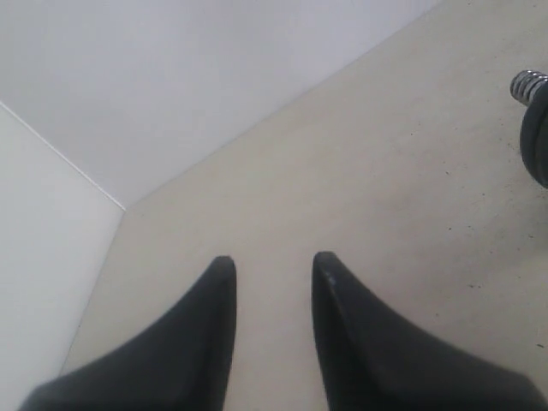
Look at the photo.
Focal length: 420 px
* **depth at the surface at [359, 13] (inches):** 23
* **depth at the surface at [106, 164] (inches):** 27
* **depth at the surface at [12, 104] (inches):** 25
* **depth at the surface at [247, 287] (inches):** 16
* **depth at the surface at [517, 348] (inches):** 9
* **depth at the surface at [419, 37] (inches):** 23
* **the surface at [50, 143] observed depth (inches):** 26
